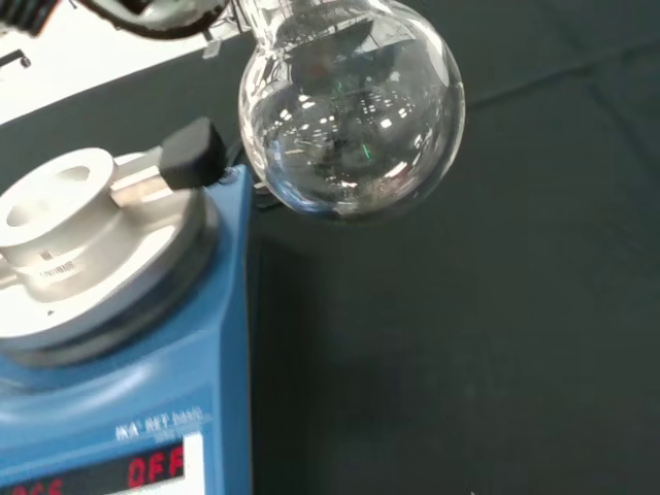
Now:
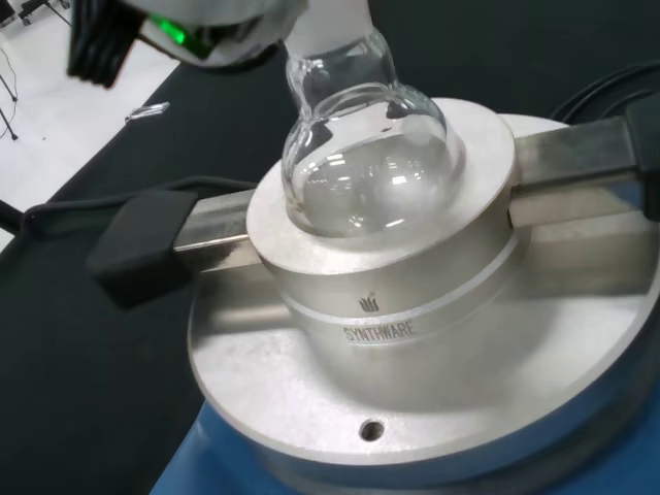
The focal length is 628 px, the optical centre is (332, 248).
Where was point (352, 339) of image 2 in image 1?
[46, 279]
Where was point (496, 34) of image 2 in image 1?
[209, 94]
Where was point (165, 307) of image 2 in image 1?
out of view
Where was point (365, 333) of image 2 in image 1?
[51, 273]
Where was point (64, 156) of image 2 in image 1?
out of view
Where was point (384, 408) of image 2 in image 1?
[59, 303]
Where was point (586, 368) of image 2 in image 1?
[146, 260]
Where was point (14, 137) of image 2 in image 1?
out of view
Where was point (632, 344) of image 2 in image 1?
[169, 247]
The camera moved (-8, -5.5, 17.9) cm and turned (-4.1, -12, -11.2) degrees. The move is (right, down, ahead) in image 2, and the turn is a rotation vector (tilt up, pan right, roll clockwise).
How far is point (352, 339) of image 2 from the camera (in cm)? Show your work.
In image 1: (46, 279)
Lens distortion: small
Corrected for the turn = (46, 279) rotated by (4.1, 12, 11.2) degrees = (196, 193)
Shift in x = 196 - 352 = -156 px
Pixels from centre = 196 - 332 = -136 px
Depth = (focal length * move right - pixels from centre * move ahead) / shift = (628 * (-8) - (-136) * 17.9) / (-156) = (-5024 - (-2434.4)) / (-156) = -2589.6 / (-156) = 16.6 cm
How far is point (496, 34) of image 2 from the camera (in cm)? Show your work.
In image 1: (209, 94)
Lens distortion: small
Corrected for the turn = (209, 94) rotated by (4.1, 12, 11.2) degrees = (377, 40)
Shift in x = 377 - 496 = -119 px
Pixels from centre = 377 - 332 = 45 px
Depth = (focal length * move right - pixels from centre * move ahead) / shift = (628 * (-8) - 45 * 17.9) / (-119) = (-5024 - 805.5) / (-119) = -5829.5 / (-119) = 49.0 cm
